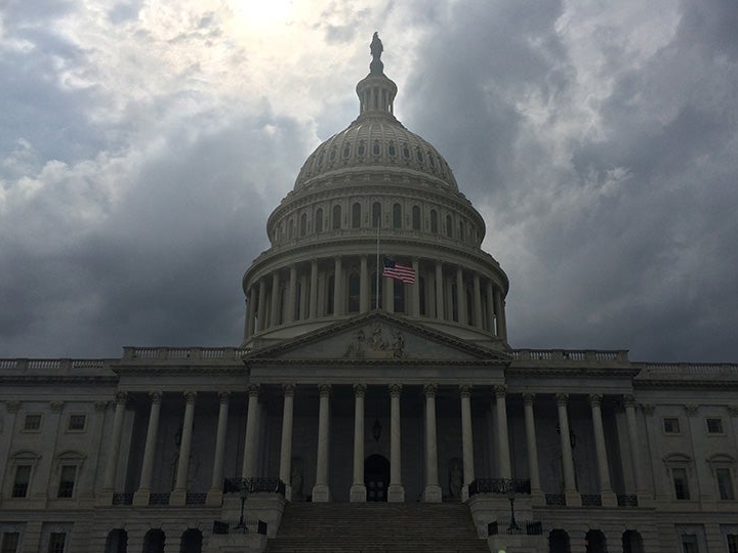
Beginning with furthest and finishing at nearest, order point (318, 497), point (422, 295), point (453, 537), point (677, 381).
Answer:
point (422, 295), point (677, 381), point (318, 497), point (453, 537)

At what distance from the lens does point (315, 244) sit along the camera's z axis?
219ft

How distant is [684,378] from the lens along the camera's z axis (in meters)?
53.6

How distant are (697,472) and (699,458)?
3.59 ft

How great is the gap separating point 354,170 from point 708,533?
46613mm

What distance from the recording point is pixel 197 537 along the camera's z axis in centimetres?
4753

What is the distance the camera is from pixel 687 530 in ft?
164

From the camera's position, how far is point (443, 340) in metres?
49.5

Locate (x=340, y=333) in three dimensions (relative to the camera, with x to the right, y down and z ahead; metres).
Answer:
(-2.01, 4.06, 50.24)

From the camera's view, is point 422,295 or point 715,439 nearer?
point 715,439

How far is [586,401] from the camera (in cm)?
5238

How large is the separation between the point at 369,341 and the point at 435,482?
1069cm

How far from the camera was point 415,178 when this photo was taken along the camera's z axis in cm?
7420

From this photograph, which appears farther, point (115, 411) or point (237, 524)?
point (115, 411)

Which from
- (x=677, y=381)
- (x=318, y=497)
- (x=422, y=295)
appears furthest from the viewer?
(x=422, y=295)

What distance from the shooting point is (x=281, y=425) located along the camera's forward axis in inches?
2127

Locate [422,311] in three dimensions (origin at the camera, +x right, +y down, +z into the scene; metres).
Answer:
(5.01, 3.29, 65.38)

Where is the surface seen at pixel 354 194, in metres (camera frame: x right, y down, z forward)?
(-1.51, -8.43, 72.00)

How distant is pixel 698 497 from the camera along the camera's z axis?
50.8 metres

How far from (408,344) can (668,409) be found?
21136 mm

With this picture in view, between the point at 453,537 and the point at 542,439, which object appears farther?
the point at 542,439

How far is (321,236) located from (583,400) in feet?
96.4

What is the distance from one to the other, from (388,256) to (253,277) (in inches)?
577
